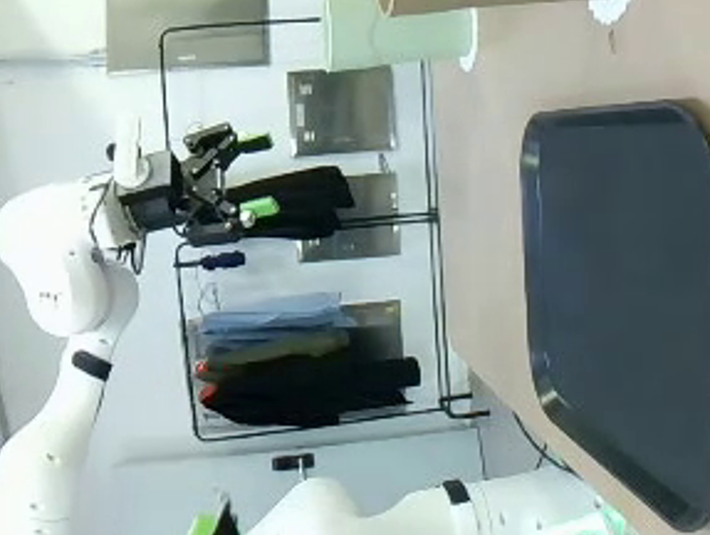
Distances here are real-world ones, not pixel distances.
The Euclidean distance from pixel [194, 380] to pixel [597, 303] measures 3.79 meters.
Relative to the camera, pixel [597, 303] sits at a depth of 0.65 meters.
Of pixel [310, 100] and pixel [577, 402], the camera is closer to pixel [577, 402].
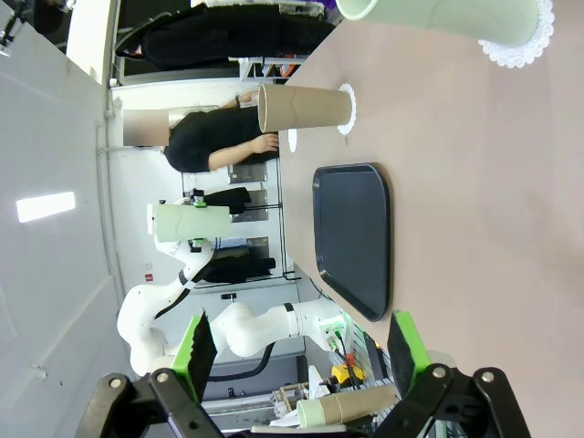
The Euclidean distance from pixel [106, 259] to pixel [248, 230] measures 1.89 meters.
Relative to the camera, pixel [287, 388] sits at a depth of 3.58 meters.
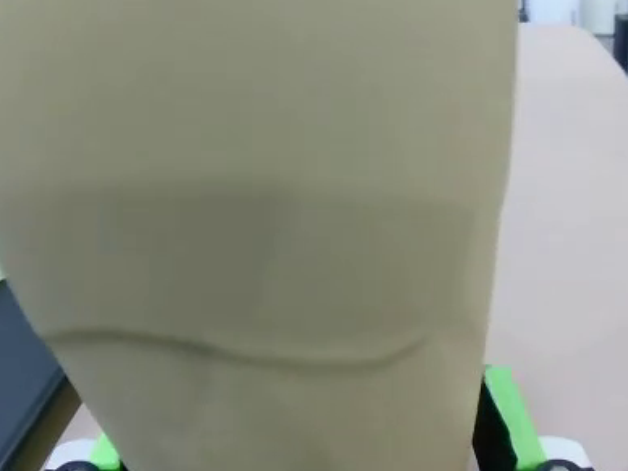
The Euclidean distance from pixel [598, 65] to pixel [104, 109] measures 0.50 meters.
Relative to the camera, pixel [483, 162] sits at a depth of 0.07 meters.
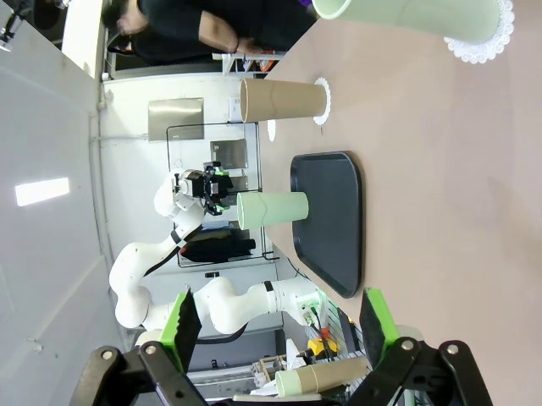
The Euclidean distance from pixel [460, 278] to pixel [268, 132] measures 0.83 meters.
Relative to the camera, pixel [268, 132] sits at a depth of 1.01 meters.
